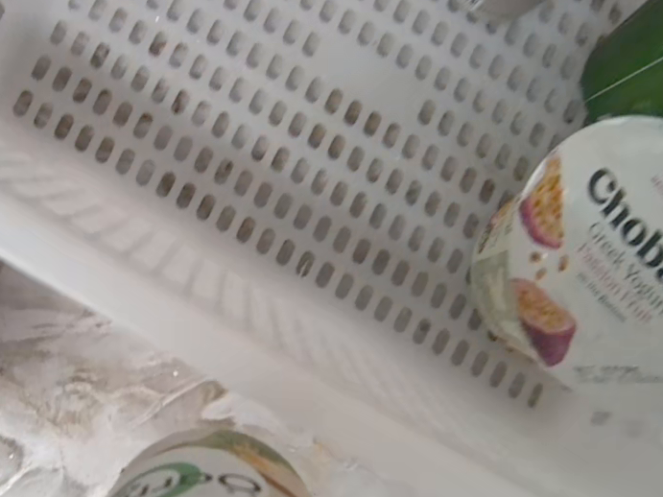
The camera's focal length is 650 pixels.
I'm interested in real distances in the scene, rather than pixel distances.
The vector from point x=594, y=43 to point x=593, y=229 has a length of 10.9 centimeters.
The vector from point x=189, y=391 to point x=627, y=235 has a length of 17.1 centimeters.
The vector from point x=388, y=489 to point x=539, y=146 has a length of 15.4 centimeters.
The scene depth at point x=189, y=391 is 26.4 centimeters.
Between point x=539, y=146 and point x=627, y=235, the more distant from the lens is point x=539, y=146.
The range from the camera to point x=465, y=249 is 29.6 centimeters.
Looking through the camera, point x=593, y=229 is about 24.7 centimeters away.
Point x=388, y=489 lies at roughly 28.3 centimeters from the camera.
